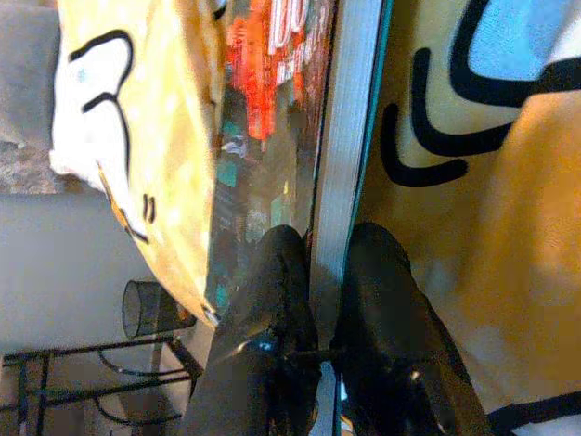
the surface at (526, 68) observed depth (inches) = 3
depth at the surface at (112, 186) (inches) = 12
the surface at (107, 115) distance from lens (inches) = 10
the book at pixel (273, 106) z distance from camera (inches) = 5
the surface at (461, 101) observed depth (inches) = 4
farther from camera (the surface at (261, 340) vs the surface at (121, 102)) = surface at (121, 102)
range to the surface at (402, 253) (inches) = 3
